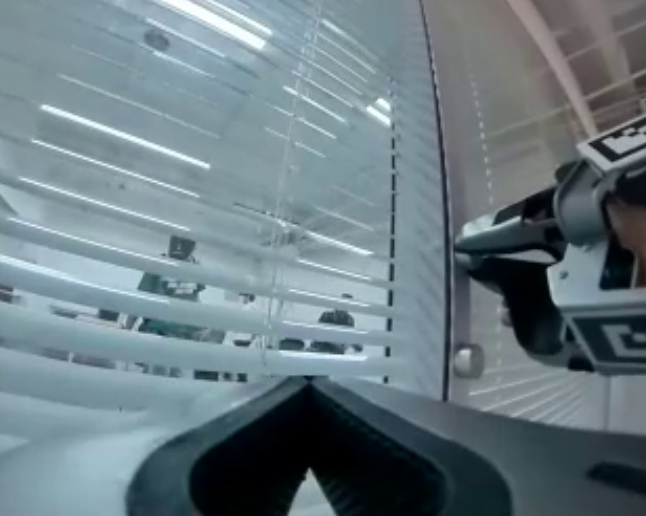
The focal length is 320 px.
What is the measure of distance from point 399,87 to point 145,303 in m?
0.34

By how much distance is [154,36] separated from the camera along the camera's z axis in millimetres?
173

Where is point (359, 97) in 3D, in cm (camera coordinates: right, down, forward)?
(3.8, -15.8, 28.7)

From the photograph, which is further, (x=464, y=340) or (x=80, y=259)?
(x=464, y=340)

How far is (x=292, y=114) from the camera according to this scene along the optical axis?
23.3 centimetres

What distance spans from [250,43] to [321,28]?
0.10 metres

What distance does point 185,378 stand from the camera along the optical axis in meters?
0.16

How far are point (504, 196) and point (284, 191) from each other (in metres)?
0.40

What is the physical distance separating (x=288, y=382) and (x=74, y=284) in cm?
11.7

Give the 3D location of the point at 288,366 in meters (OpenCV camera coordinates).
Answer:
(-0.021, 0.069, 0.198)

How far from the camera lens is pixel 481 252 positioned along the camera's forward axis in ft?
0.81

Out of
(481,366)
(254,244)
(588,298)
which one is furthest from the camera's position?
(481,366)

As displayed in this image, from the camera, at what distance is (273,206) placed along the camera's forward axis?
213 millimetres

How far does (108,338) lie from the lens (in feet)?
0.46

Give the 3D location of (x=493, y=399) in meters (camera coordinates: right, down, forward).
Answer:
(0.216, 0.183, 0.368)

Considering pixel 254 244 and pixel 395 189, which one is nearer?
pixel 254 244

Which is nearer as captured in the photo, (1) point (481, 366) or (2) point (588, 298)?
(2) point (588, 298)

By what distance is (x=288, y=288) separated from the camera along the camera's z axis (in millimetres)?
210

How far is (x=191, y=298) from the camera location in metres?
0.17

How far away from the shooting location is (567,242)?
6.58 inches

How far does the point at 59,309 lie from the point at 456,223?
311mm

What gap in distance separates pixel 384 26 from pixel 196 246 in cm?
36.0

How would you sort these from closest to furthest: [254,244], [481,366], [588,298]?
[588,298] < [254,244] < [481,366]
